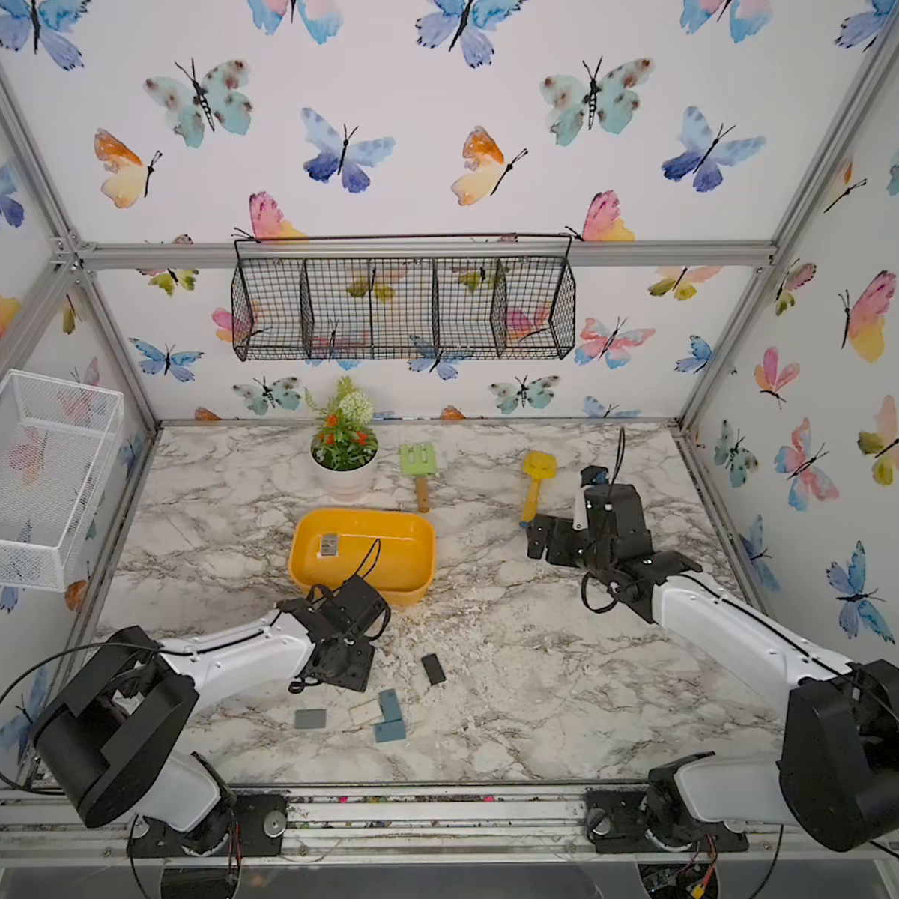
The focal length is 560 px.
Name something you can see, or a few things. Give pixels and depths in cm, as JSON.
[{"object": "black eraser", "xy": [430, 661], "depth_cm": 89.3}, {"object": "grey flat eraser", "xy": [301, 717], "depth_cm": 84.3}, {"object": "green toy rake", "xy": [421, 462], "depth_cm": 116.5}]
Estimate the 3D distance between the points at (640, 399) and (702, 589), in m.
0.750
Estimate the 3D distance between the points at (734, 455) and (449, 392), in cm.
58.2
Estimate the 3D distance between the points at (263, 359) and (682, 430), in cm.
92.0
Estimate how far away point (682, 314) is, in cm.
105.8
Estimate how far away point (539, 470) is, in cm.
111.8
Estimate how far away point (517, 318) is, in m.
1.033
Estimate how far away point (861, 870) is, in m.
0.741
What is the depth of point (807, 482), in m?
0.921
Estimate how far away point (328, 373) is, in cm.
116.0
